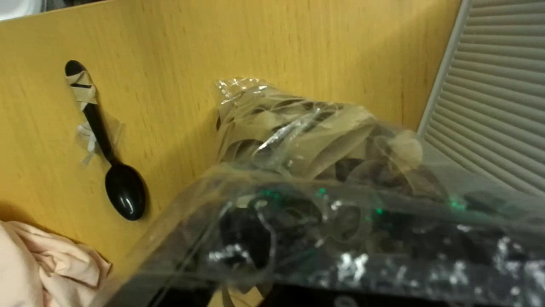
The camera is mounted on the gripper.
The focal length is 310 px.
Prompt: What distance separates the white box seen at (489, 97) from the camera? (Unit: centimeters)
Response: About 20.0 centimeters.

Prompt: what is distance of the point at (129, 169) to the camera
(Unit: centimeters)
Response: About 30.6 centimeters.

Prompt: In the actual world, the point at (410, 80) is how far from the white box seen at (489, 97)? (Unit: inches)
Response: About 3.1 inches.

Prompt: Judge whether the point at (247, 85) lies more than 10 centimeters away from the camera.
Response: Yep.

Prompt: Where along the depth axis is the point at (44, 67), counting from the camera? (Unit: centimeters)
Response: About 28.2 centimeters.

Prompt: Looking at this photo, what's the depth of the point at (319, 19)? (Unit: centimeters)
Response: About 26.0 centimeters.

